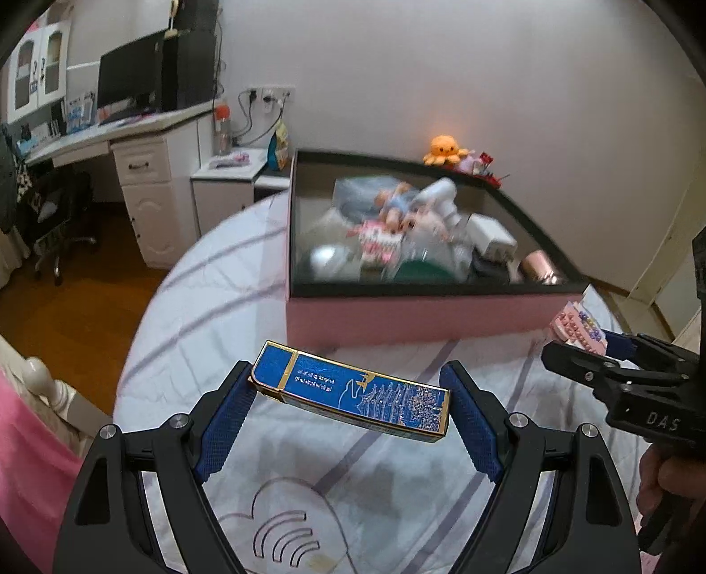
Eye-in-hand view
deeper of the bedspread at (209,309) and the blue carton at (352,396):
The bedspread
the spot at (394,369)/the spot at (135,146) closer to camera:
The spot at (394,369)
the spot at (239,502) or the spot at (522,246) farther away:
The spot at (522,246)
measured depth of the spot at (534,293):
18.2 centimeters
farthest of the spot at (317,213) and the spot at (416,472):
The spot at (317,213)
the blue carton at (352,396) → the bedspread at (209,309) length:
13.3 centimeters
